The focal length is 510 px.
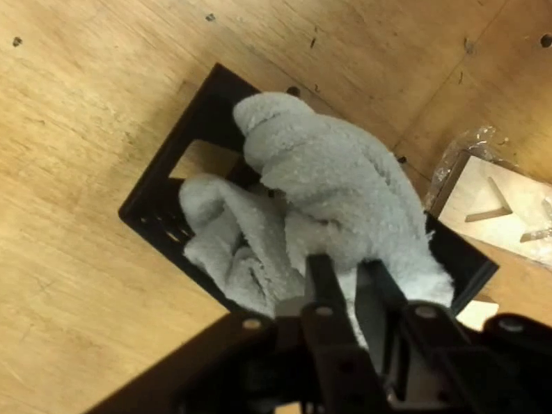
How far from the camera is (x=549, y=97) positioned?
1.199 ft

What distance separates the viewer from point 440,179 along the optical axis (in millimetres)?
367

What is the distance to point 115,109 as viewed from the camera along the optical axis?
318 millimetres

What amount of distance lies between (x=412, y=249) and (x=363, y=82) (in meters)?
0.192

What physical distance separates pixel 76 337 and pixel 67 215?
3.68 inches

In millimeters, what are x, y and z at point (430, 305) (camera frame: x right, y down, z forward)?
(39, 25, 131)

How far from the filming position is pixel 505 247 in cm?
38.0

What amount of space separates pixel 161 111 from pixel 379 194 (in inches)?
7.50

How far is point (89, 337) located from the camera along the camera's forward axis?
364 millimetres

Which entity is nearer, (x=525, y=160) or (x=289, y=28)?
(x=289, y=28)

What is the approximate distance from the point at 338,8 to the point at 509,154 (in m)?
0.163

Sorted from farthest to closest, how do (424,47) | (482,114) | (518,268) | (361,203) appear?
(518,268), (482,114), (424,47), (361,203)

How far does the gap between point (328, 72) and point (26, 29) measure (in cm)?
18.4

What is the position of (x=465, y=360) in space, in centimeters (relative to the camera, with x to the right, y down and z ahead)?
(3.7, 3.0, 10.0)

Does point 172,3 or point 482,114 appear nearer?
point 172,3

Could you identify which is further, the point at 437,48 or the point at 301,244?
the point at 437,48

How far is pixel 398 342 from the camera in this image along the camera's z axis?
0.131 metres

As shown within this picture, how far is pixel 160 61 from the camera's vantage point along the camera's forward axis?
1.028 feet

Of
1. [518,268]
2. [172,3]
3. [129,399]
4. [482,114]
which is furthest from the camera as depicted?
[518,268]

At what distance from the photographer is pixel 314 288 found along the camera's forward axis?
0.147m

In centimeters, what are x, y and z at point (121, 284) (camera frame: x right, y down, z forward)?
(-10.9, 5.5, 35.5)

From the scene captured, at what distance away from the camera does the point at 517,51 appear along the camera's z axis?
0.351 metres

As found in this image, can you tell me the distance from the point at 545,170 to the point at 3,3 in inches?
14.78
